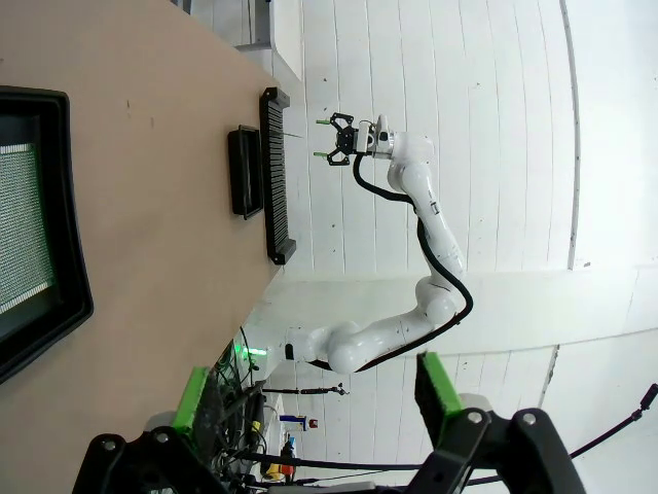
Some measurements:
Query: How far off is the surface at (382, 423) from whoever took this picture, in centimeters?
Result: 248.6 centimeters or so.
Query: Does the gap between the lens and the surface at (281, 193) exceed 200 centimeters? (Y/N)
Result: N
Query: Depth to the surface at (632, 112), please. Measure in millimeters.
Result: 1787 millimeters.
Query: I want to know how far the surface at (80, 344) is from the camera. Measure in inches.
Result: It's about 11.1 inches away.
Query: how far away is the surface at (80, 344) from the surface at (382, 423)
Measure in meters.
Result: 2.568 meters or so.
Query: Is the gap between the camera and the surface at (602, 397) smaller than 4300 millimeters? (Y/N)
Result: Y
